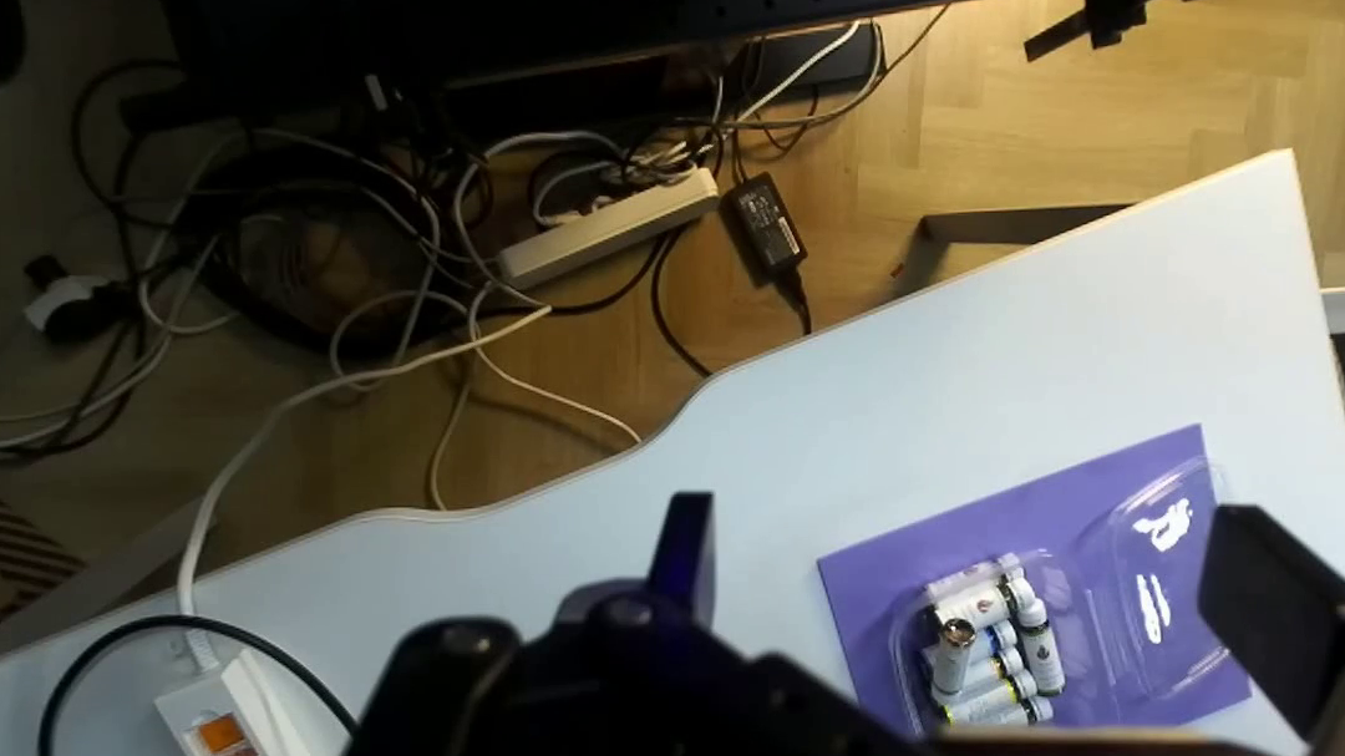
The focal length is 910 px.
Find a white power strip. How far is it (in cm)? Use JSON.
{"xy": [669, 204], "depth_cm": 123.6}
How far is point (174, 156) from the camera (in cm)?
116.5
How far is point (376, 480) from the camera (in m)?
1.31
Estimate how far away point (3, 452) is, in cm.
120.1
